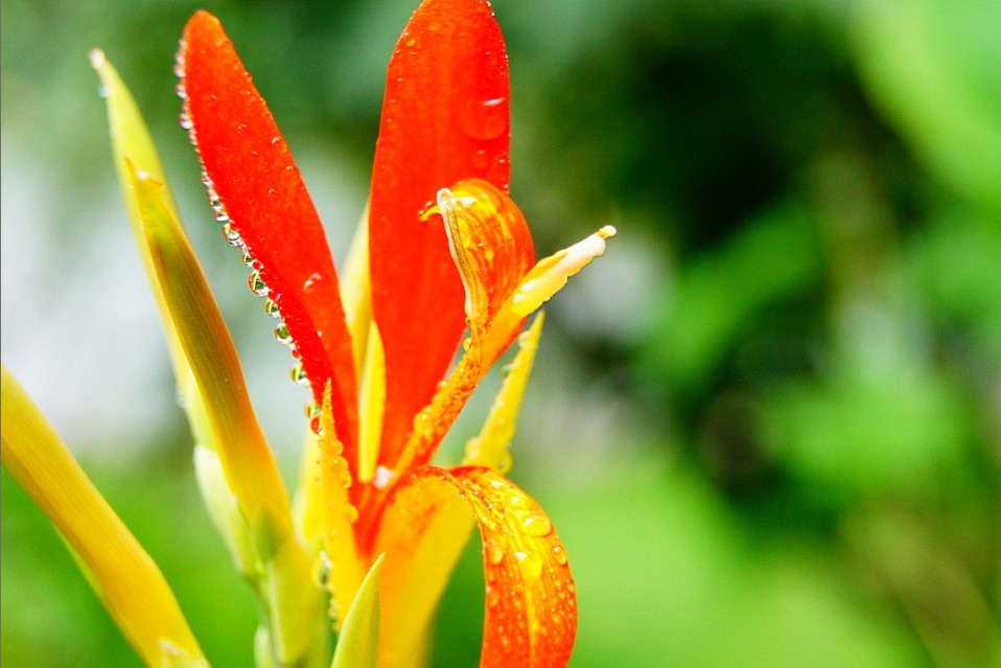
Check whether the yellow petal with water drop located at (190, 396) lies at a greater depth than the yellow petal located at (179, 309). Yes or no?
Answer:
yes
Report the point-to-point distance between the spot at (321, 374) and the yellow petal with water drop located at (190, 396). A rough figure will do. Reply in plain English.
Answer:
approx 1in
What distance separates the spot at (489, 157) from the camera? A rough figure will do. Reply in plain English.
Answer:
6in from the camera.
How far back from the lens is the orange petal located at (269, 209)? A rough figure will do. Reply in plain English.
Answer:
Looks like 6in.
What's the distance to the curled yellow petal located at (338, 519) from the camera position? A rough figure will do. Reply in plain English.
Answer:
Close to 6in.
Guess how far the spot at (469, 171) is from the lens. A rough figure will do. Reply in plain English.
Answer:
6in.
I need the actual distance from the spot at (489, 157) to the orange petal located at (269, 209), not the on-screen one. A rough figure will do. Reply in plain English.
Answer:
About 1in apart.
